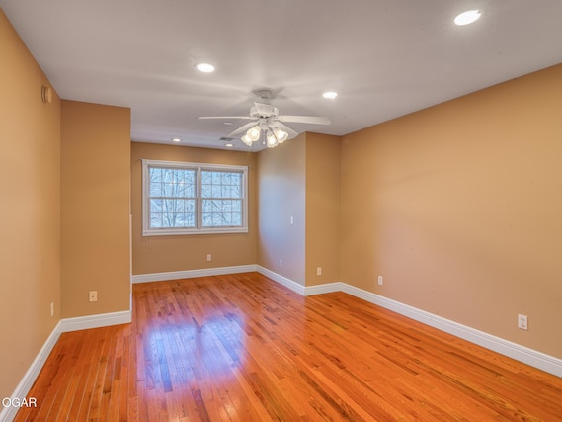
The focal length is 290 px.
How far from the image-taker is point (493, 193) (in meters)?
2.87

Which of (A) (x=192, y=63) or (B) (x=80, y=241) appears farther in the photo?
(B) (x=80, y=241)

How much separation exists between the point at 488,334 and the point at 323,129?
325 cm

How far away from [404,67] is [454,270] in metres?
2.18

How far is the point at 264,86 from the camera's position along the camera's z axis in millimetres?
2862

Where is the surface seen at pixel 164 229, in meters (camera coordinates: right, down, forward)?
(-2.24, 0.36, 5.55)

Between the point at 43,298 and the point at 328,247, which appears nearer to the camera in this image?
the point at 43,298

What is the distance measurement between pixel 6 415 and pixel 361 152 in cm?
455

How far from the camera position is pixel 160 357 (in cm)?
270

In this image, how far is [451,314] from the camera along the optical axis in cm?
323

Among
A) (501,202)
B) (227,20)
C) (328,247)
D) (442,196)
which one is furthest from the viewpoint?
(328,247)

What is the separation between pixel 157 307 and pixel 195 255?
182cm

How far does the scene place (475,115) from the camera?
9.85ft

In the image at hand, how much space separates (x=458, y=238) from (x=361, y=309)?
158 cm

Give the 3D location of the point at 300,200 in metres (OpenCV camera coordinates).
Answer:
(0.32, -0.18, 4.72)

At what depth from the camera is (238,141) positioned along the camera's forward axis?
5.31 metres

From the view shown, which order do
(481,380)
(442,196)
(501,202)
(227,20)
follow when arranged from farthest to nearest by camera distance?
(442,196) → (501,202) → (481,380) → (227,20)

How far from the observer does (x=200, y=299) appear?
437cm

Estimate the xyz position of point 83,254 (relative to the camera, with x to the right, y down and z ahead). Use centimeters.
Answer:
(-226, 50, 329)

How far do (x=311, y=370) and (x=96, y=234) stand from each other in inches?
109

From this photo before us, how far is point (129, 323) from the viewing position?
3.48 metres

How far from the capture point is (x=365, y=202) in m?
4.40

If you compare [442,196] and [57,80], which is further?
[442,196]
